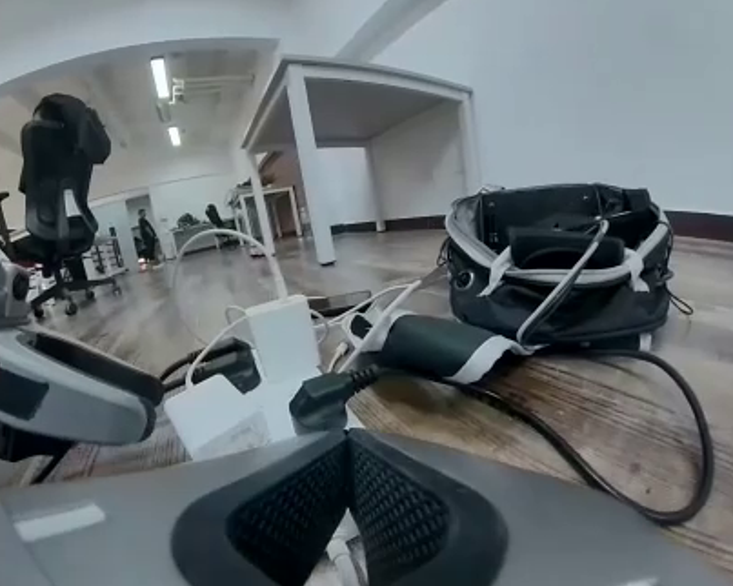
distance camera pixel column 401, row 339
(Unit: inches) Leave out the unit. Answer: 6.9
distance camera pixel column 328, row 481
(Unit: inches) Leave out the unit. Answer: 3.3
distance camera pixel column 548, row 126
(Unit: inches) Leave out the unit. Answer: 39.0
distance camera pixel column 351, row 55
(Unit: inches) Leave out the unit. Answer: 71.2
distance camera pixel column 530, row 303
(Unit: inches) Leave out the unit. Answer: 9.2
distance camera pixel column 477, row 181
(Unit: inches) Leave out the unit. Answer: 54.3
